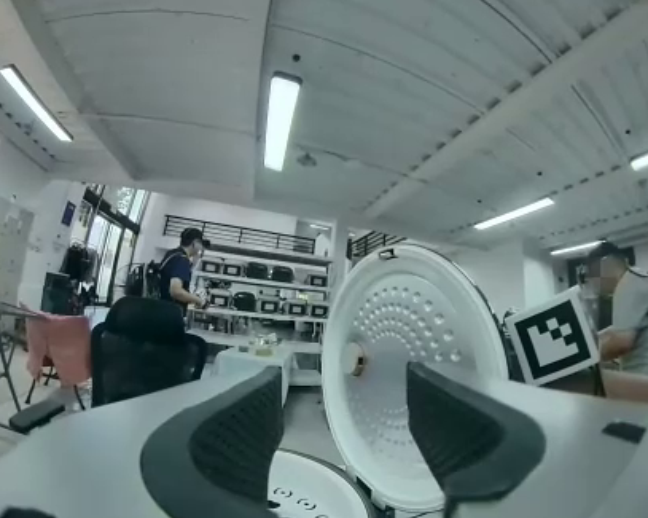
depth from camera for point (175, 163)
A: 281 cm
B: 462 cm
A
What depth does the camera see point (335, 249) at?
A: 713 cm
B: 366 cm
C: 1387 cm
B
How far is point (311, 287) from where the picture was taken?
A: 529 cm
B: 321 cm
B
Give the depth of point (128, 164) relative to the camera.
A: 502 cm
B: 265 cm
B
What's the spatial distance between point (233, 260) and point (311, 287)?
A: 107 cm
B: 195 cm
C: 354 cm
A
